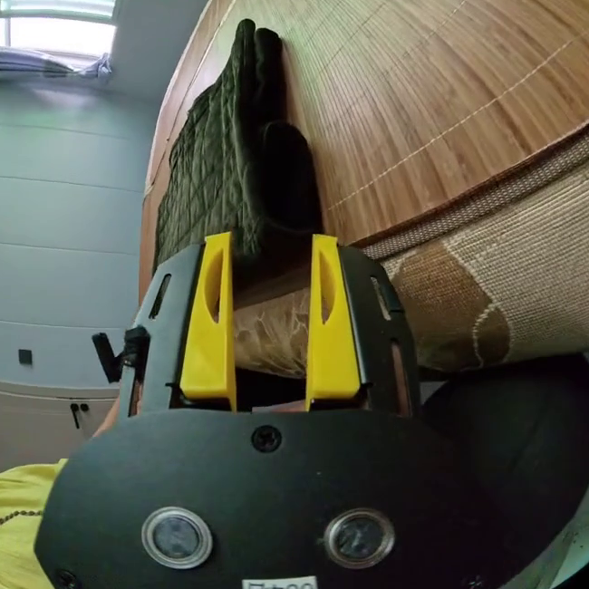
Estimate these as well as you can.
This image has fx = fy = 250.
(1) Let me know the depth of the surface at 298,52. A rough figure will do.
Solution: 227 mm
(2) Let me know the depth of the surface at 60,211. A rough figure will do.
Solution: 1426 mm
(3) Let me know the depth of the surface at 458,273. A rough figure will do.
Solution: 129 mm
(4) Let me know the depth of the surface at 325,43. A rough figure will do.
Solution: 190 mm
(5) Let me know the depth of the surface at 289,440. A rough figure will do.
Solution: 52 mm
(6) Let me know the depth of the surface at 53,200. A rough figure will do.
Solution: 1379 mm
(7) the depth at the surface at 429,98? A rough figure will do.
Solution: 121 mm
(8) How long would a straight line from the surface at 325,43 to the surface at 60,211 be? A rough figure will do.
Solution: 2355 mm
